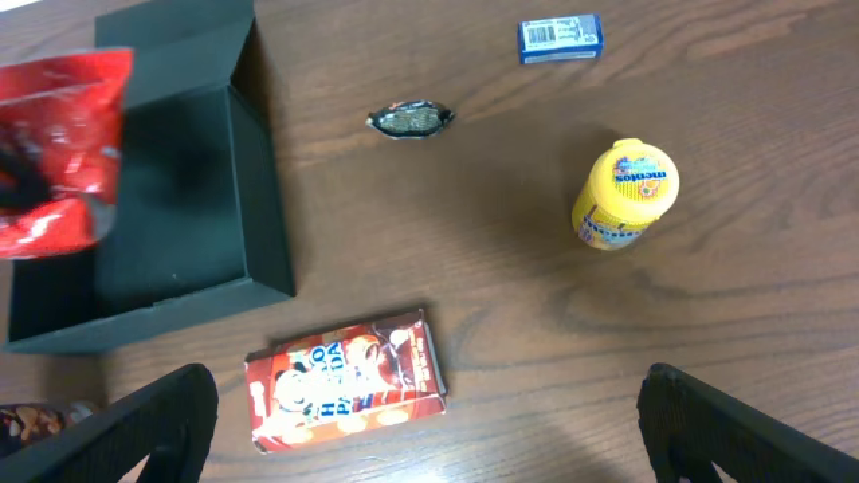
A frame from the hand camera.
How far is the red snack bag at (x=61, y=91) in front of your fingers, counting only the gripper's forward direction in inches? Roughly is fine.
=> Estimated 8 inches.
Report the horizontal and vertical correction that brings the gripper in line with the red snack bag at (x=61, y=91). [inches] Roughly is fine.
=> Go 9 inches left and 2 inches up.
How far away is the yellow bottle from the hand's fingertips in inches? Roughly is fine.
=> 10 inches from the fingertips.
